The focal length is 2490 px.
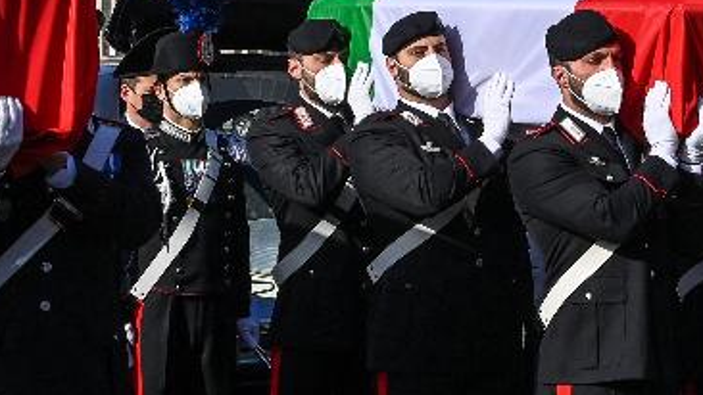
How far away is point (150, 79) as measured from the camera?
28.1 feet

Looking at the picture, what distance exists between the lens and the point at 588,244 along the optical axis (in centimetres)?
656

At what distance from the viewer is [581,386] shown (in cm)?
653

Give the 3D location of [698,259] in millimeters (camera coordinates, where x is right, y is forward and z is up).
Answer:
(967, 6994, -175)

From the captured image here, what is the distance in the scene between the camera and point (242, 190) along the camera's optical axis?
848 centimetres

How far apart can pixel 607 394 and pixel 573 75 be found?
0.84m

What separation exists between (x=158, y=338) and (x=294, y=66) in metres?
1.20

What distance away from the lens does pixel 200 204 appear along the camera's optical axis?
835 cm

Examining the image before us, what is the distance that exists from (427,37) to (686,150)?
814mm

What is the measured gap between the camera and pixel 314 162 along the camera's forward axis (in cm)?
738

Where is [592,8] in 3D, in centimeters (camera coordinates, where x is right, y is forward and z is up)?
(66, 682, 51)

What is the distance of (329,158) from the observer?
289 inches

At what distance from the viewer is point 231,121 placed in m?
10.2

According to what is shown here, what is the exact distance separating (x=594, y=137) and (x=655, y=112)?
0.18 metres

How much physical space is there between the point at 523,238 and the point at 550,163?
27.4 inches

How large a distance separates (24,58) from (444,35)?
163cm

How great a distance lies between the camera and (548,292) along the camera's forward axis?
664cm

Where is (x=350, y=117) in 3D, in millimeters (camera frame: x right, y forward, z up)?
(-3, 7760, 248)
